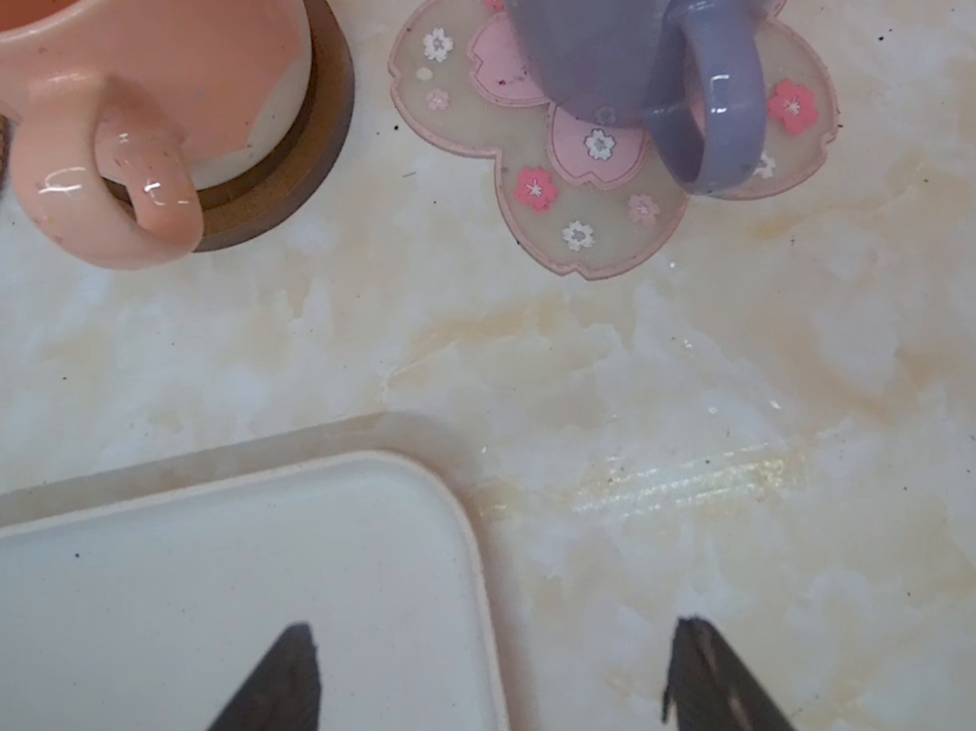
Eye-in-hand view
**Question:** Camera frame question: should the TCP go up or down to point at the pink flower coaster at (595, 188)?
**Answer:** Up.

**Question:** What left-right shift would put the TCP in line with the pink flower coaster at (595, 188)? A rough figure will do. Say it as you would aloud.
**Answer:** Right by thirty-five millimetres.

**Question:** remaining gripper advance to the pink flower coaster at (595, 188)? A rough figure will do. Say it as you would aloud.
**Answer:** One hundred fifty-nine millimetres.

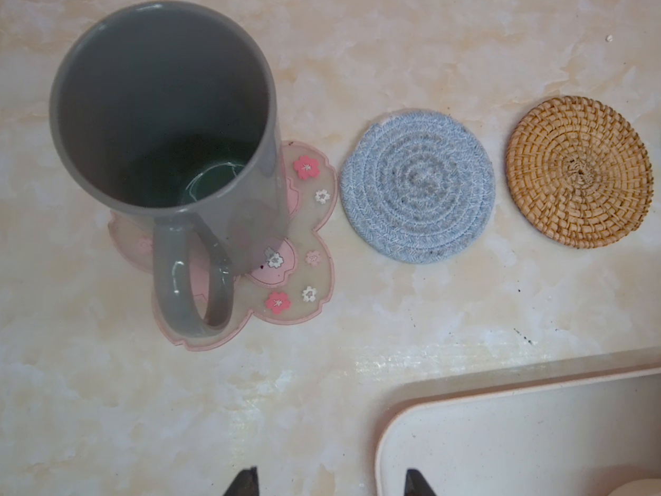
**Question:** Camera frame question: should the TCP go up or down to point at the grey mug at (166, 127)?
**Answer:** Up.

**Question:** What left-right shift would put the TCP in line with the grey mug at (166, 127)? A rough figure will do. Say it as you would aloud.
**Answer:** Left by eighty-seven millimetres.

**Question:** remaining gripper advance to the tray at (490, 439)? A rough figure will do. Say it as you would aloud.
**Answer:** Ninety-six millimetres.

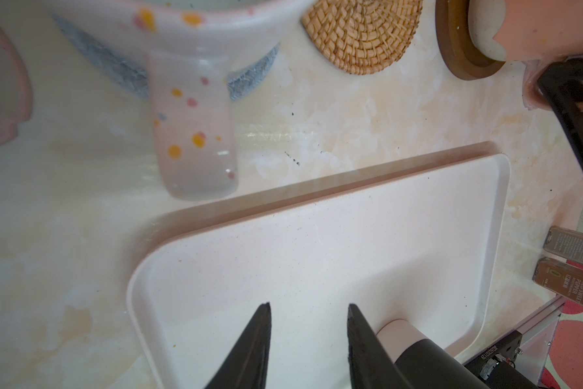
**Question:** What left-right shift would put the TCP in line with the tray at (372, 235)? A rough figure will do. Say it as you would aloud.
**Answer:** Right by fifty-nine millimetres.

**Question:** remaining gripper advance to the tray at (372, 235)? A rough figure will do. Say it as you would aloud.
**Answer:** One hundred three millimetres.

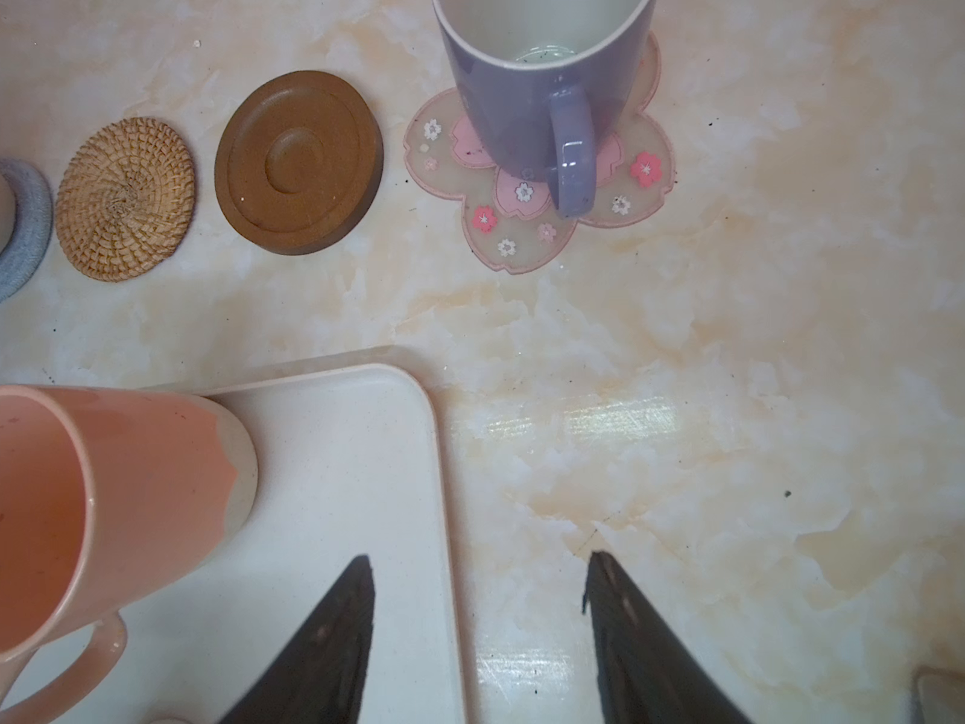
**Question:** What left-right shift would put the TCP in line with the grey-blue coaster at (20, 251)? A rough figure will do. Say it as you would aloud.
**Answer:** Left by three hundred twenty-one millimetres.

**Question:** remaining gripper advance to the grey-blue coaster at (20, 251)? A rough figure will do. Say it as you would aloud.
**Answer:** Two hundred sixteen millimetres.

